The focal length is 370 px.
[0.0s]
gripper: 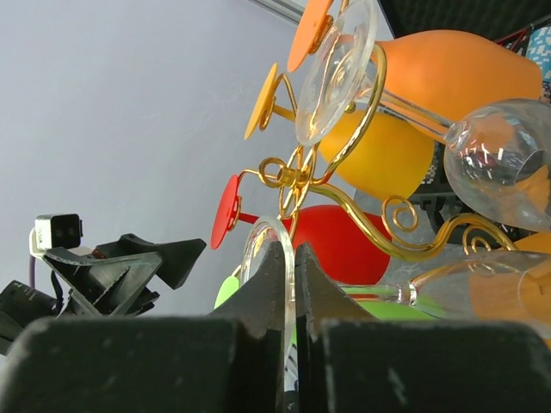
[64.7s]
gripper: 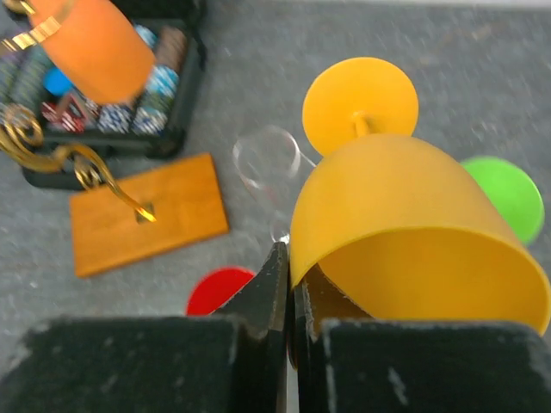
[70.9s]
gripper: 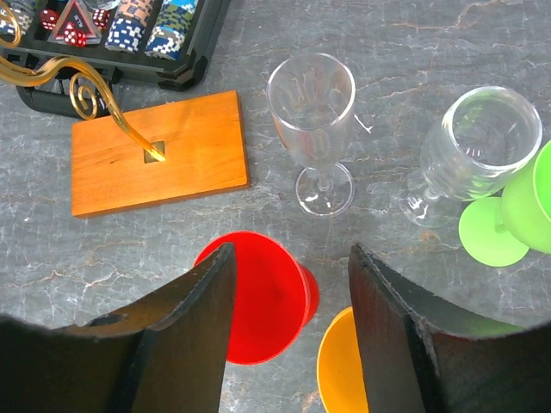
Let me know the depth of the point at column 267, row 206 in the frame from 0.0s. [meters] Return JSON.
{"value_m": 0.86}

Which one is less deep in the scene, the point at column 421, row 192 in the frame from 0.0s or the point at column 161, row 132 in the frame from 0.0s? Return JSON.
{"value": "point at column 421, row 192 in the frame from 0.0s"}

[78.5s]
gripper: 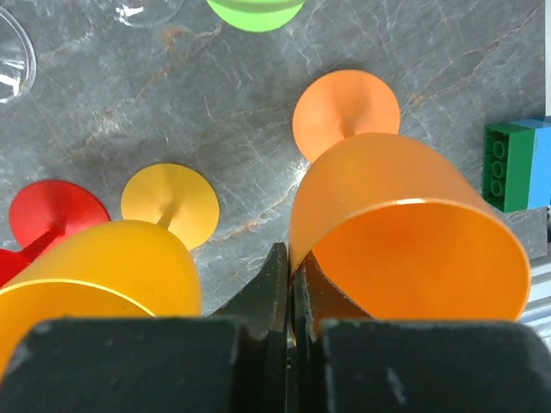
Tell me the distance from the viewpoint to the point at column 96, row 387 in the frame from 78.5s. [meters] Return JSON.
{"value_m": 0.03}

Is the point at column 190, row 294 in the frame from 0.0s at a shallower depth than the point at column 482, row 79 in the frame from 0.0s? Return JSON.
{"value": false}

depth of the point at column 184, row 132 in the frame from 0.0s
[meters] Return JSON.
{"value_m": 0.80}

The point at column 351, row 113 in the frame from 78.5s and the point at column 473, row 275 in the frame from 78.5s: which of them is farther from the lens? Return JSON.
{"value": "point at column 351, row 113 in the frame from 78.5s"}

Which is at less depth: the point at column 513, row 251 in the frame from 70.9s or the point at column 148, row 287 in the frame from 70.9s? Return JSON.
{"value": "point at column 513, row 251 in the frame from 70.9s"}

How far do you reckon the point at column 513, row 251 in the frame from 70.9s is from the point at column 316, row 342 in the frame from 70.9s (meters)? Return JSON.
{"value_m": 0.23}

